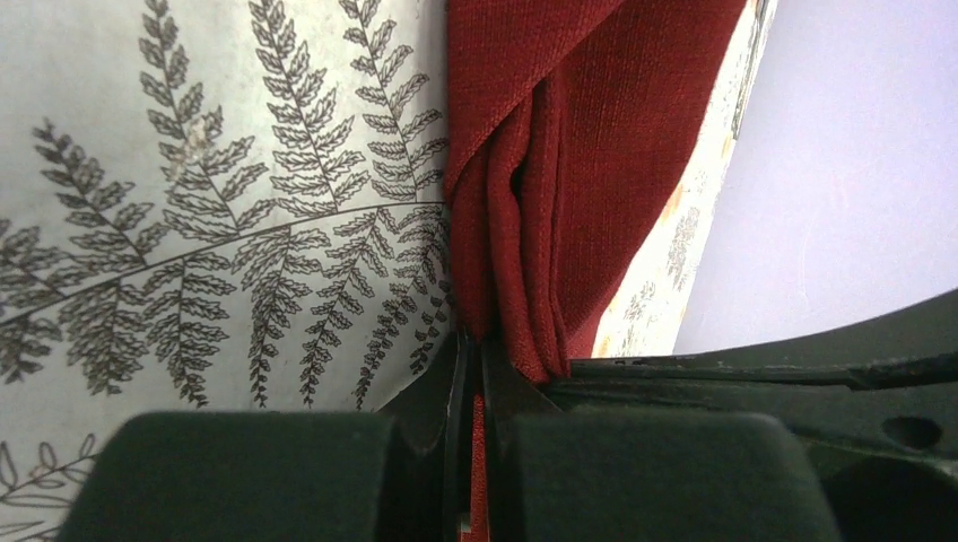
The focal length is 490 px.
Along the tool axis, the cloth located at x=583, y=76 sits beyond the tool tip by 2 inches.
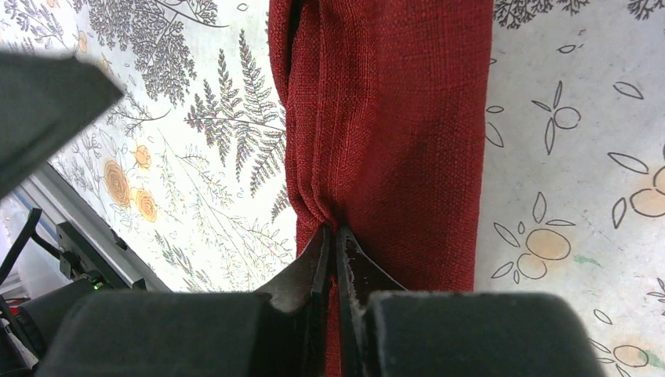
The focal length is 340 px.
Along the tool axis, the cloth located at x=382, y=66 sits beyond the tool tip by 1 inch.
